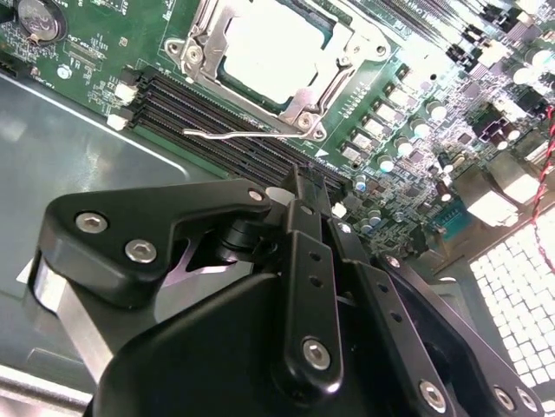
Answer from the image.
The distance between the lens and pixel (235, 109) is 20.2 centimetres.
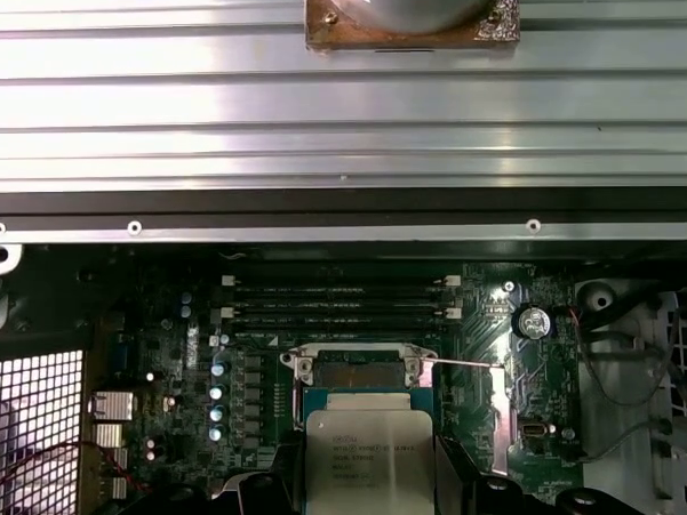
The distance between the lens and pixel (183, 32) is 35.3 centimetres.
